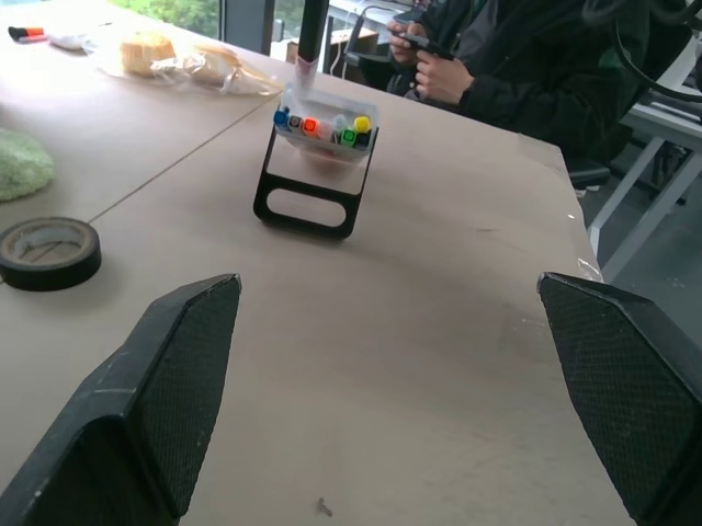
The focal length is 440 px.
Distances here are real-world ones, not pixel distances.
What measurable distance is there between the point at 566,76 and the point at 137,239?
0.849 meters

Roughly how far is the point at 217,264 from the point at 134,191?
103 mm

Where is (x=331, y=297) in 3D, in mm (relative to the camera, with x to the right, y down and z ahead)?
(-12, 22, 275)

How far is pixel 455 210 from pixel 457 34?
0.714m

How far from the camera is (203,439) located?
0.252 feet

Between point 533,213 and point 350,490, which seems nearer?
point 350,490

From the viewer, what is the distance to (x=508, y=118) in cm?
82.8

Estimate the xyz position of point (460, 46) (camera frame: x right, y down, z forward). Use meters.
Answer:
(0.233, -0.461, 0.908)

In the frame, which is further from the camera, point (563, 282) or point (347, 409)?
point (347, 409)

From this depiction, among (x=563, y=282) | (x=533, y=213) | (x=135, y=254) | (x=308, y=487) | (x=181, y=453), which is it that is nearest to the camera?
(x=181, y=453)

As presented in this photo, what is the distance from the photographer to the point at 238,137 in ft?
1.396

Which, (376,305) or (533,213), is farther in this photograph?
(533,213)

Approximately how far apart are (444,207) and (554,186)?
0.615 ft

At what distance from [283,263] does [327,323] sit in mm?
60

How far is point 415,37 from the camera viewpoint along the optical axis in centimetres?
82.4

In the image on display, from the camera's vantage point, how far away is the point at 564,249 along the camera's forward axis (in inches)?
15.30

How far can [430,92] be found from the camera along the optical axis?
0.841m

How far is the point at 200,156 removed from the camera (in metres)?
0.380

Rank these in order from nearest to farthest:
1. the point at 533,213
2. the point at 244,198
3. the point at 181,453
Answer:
the point at 181,453
the point at 244,198
the point at 533,213

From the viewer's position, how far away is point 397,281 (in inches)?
11.91

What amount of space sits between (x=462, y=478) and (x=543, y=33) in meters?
0.863

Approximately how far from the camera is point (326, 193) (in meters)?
0.316

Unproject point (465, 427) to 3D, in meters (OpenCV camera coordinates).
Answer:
(0.058, 0.083, 0.217)
